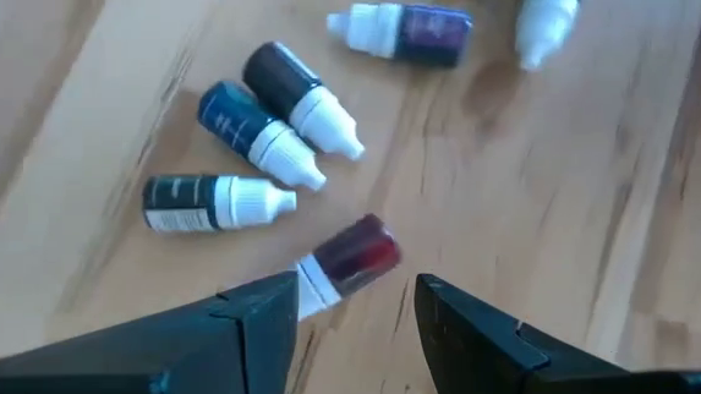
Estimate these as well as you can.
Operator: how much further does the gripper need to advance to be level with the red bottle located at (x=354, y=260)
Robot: About 1.7 centimeters along the axis.
